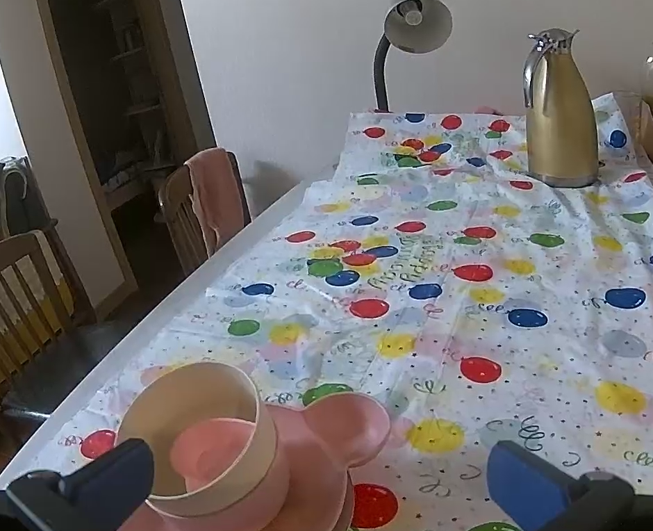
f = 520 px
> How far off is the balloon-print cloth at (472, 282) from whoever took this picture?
~658 millimeters.
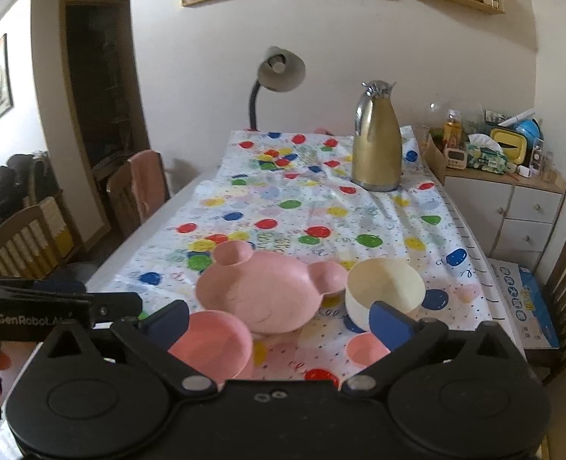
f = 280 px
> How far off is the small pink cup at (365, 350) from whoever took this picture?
~329 millimeters.
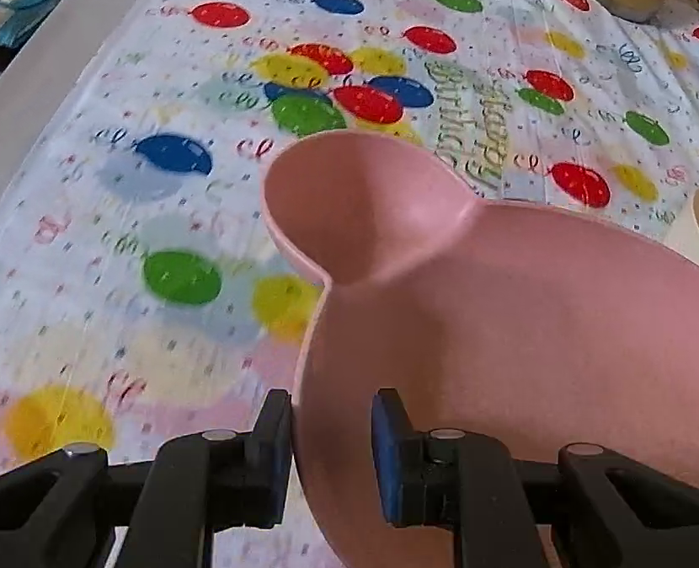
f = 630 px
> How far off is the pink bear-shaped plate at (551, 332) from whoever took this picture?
~214 millimeters.
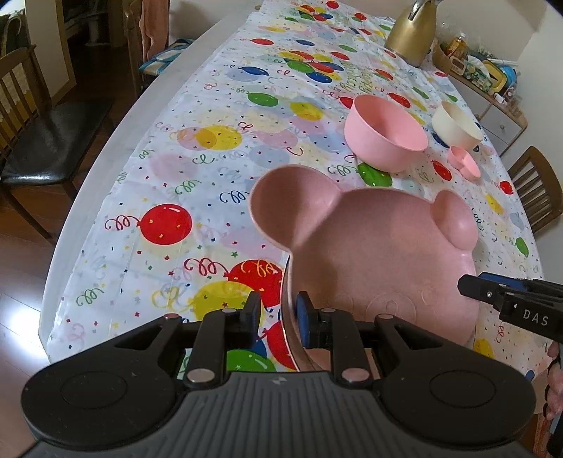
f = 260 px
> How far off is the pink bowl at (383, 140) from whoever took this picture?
~277 millimeters.
